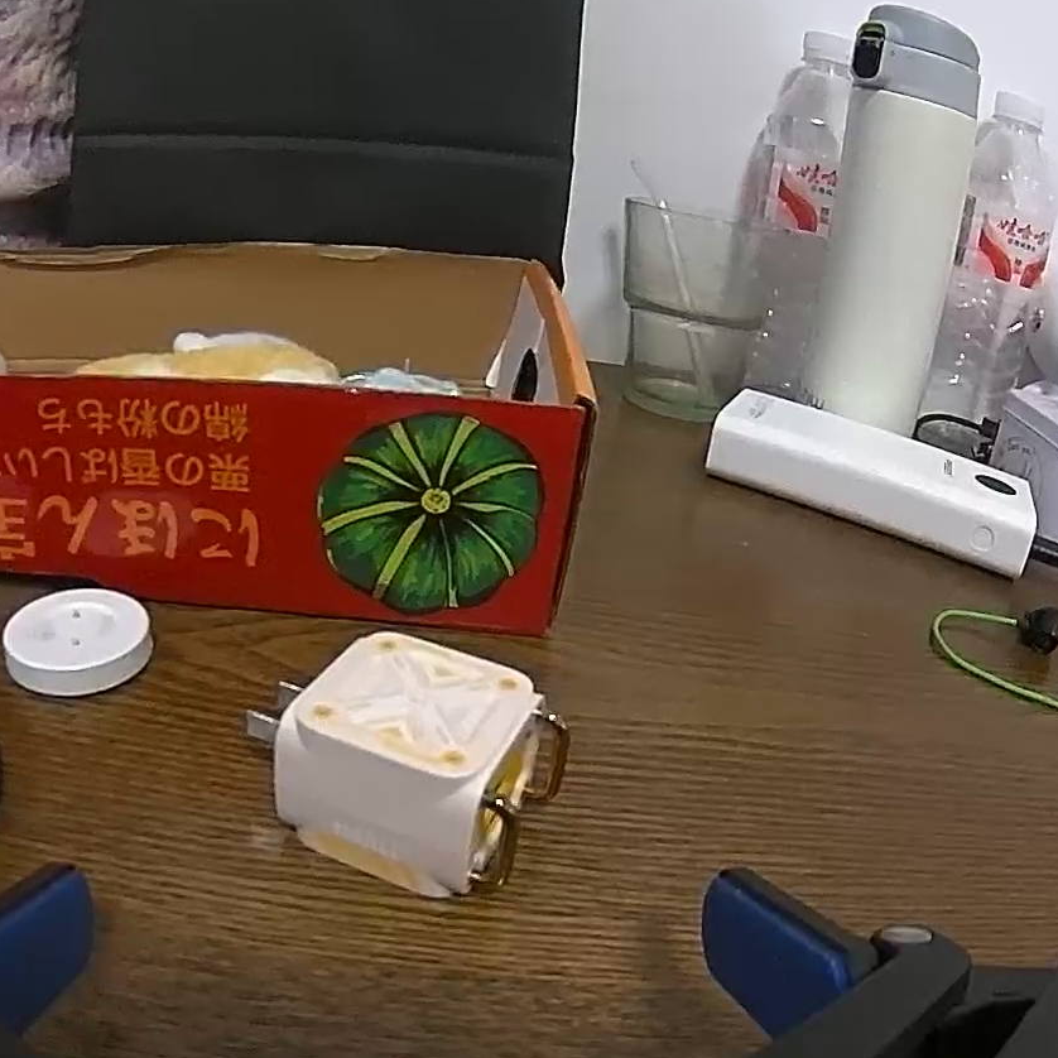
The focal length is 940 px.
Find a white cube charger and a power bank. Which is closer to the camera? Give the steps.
White cube charger: at (412, 782), depth ≈ 17.0 cm
Power bank: at (866, 491), depth ≈ 35.3 cm
Comparison: 17.0 < 35.3
Closer: white cube charger
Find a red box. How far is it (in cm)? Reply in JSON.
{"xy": [97, 525], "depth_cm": 25.4}
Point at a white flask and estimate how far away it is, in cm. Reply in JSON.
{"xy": [898, 221], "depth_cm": 35.5}
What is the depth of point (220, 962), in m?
0.168
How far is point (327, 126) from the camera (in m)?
0.404
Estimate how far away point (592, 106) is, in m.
0.476
